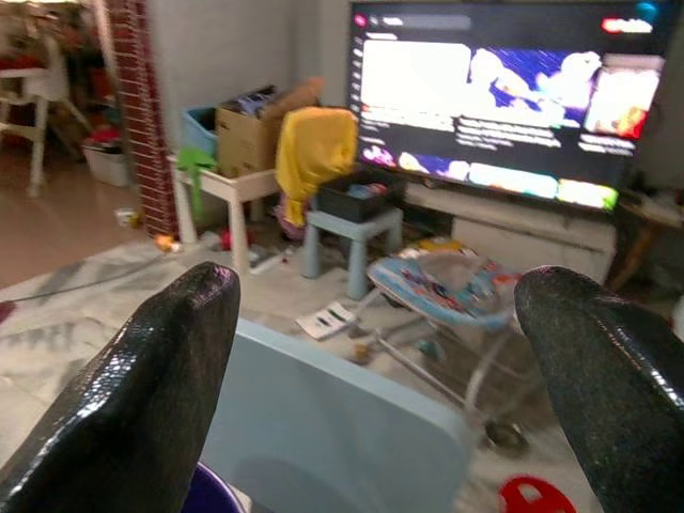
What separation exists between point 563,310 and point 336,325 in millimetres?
1455

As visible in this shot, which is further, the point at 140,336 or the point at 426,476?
the point at 426,476

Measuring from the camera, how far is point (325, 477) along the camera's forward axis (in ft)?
1.39

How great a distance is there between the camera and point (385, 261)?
1243mm

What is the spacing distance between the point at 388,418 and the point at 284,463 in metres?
0.15

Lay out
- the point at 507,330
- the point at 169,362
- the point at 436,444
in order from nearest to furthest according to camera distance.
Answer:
the point at 169,362, the point at 436,444, the point at 507,330

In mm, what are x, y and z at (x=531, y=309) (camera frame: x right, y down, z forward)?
(44, 14, 98)

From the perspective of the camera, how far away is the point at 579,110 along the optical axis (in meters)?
1.56

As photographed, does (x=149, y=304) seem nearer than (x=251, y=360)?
Yes

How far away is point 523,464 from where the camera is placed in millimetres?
1051

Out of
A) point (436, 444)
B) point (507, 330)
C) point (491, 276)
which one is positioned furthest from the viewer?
point (491, 276)

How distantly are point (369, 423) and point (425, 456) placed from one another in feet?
0.18

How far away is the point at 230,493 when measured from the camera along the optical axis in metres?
0.33

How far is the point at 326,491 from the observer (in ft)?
1.40

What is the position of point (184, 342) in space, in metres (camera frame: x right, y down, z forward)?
(-0.024, 0.015, 0.069)

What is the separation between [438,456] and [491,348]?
2.496 ft

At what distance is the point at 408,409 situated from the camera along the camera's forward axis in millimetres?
358

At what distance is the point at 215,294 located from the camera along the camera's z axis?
86mm

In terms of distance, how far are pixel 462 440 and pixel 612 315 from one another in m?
0.31

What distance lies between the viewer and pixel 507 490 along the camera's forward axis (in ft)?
3.07

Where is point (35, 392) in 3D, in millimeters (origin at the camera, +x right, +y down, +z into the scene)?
(-855, 412, 1229)

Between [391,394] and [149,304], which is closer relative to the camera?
[149,304]
